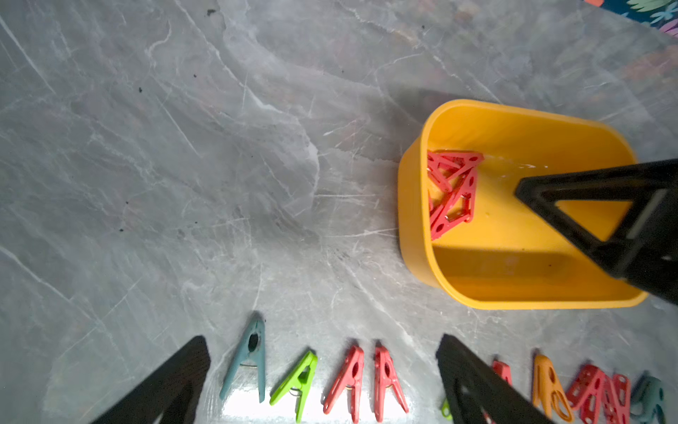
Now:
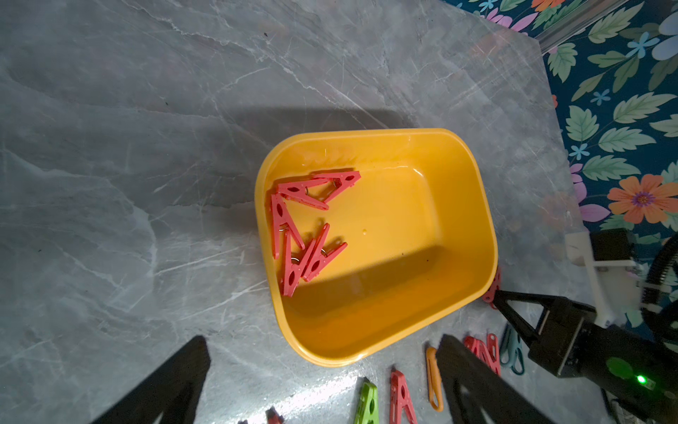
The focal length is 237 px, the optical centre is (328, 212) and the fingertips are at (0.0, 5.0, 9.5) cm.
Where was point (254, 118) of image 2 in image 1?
[403, 93]
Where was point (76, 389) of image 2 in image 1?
[255, 259]
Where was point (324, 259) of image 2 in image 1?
[448, 224]
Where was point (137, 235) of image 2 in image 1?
[308, 163]
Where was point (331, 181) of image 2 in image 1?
[457, 160]
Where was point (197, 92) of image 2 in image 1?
[365, 66]
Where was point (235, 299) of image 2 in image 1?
[366, 236]
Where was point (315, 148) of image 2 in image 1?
[464, 120]
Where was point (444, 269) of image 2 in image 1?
[569, 279]
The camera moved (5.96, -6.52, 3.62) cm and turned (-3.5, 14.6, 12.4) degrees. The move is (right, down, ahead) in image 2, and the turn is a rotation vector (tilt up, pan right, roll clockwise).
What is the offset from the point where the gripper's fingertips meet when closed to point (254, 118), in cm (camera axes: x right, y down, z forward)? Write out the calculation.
Match in image 1: (403, 93)
Lens distortion: small
Corrected for the turn = (403, 93) rotated by (3.5, -14.6, -12.4) degrees = (314, 72)
Parallax in x = 314 - 254 = 60 px
Pixels from centre = 314 - 328 = -14 px
Depth = (focal length * move right - pixels from centre * move ahead) / parallax = (237 * 5.96 - (-14) * 3.62) / 60 = (1412.52 - (-50.68)) / 60 = 1463.2 / 60 = 24.4 cm
Right of the camera ≈ -7.6 cm
Down from the camera ≈ -9.1 cm
Offset = (right, down, depth) - fingertips = (-7.6, -9.1, 24.4) - (0.0, 5.0, 9.5) = (-7.6, -14.1, 14.9) cm
Between the fingers? no
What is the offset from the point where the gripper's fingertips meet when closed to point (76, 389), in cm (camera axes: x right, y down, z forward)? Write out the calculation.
Match in image 1: (255, 259)
Lens distortion: small
Corrected for the turn = (255, 259) rotated by (3.5, -14.6, -12.4) degrees = (196, 272)
Parallax in x = 196 - 76 = 120 px
Pixels from centre = 196 - 328 = -132 px
Depth = (focal length * move right - pixels from centre * move ahead) / parallax = (237 * 5.96 - (-132) * 3.62) / 120 = (1412.52 - (-477.84)) / 120 = 1890.36 / 120 = 15.8 cm
Right of the camera ≈ -16.9 cm
Down from the camera ≈ 11.1 cm
Offset = (right, down, depth) - fingertips = (-16.9, 11.1, 15.8) - (0.0, 5.0, 9.5) = (-16.9, 6.1, 6.3) cm
Between the fingers? no
